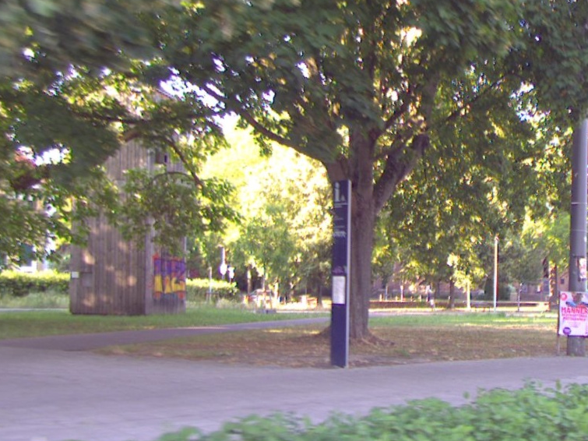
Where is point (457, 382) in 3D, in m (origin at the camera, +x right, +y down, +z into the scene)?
(2.18, 2.08, 10.01)

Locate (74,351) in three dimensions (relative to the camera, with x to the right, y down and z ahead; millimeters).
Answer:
(-3605, 2105, 13257)

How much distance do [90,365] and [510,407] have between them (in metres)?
6.78

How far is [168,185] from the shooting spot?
25862 millimetres

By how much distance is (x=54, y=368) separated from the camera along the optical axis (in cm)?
1093

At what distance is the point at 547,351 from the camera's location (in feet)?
49.5

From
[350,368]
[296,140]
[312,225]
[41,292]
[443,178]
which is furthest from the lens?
[312,225]

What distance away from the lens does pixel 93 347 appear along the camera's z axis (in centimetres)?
1392

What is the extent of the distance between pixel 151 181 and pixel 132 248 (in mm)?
3383

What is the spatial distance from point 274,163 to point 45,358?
34747mm

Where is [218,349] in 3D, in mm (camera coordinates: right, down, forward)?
(-1323, 2196, 13806)

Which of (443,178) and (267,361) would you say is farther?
(443,178)

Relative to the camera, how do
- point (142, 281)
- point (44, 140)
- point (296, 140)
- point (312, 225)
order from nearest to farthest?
point (296, 140), point (44, 140), point (142, 281), point (312, 225)

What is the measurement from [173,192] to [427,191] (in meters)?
8.29

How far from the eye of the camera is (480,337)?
1867 cm

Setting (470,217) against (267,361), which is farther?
(470,217)

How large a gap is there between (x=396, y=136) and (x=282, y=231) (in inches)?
848

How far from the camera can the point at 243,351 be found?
13530 millimetres

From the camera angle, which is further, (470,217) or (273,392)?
(470,217)

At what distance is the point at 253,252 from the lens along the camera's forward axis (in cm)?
3662

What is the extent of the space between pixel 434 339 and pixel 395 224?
7.05 meters

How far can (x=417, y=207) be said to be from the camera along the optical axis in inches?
979

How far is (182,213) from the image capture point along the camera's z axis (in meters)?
26.3
